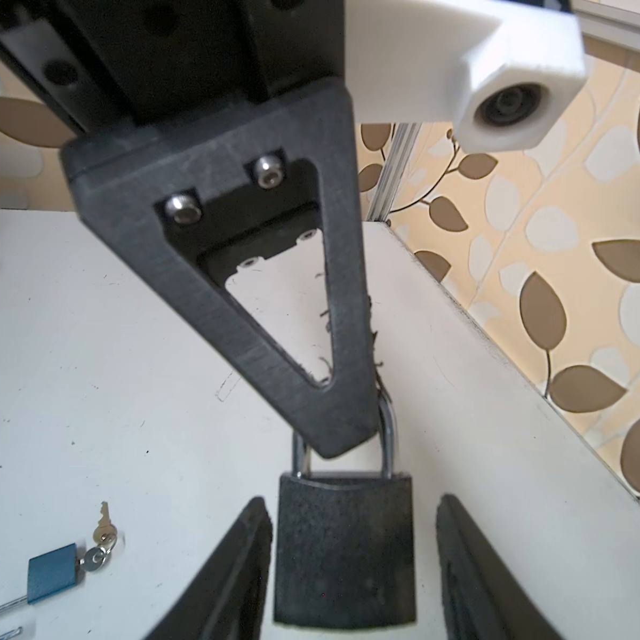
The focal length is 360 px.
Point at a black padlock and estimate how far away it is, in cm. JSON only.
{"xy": [344, 548], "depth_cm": 7.7}
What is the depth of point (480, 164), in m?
0.64
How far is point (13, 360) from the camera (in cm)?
33.3
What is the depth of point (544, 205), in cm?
55.5
